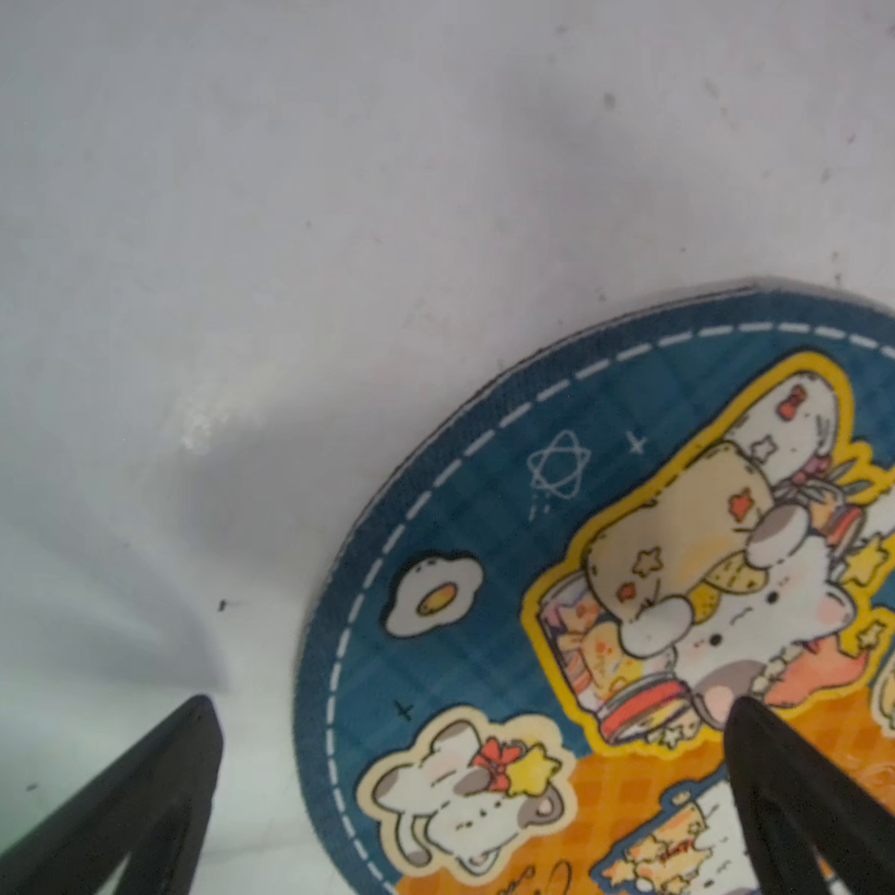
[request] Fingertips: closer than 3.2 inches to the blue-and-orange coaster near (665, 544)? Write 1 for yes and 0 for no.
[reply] 1
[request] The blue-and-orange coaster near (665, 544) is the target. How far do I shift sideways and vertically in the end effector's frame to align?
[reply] 1.5 inches right / 1.0 inches up
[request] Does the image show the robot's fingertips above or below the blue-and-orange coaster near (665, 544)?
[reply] below
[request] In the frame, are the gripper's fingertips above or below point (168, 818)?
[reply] above
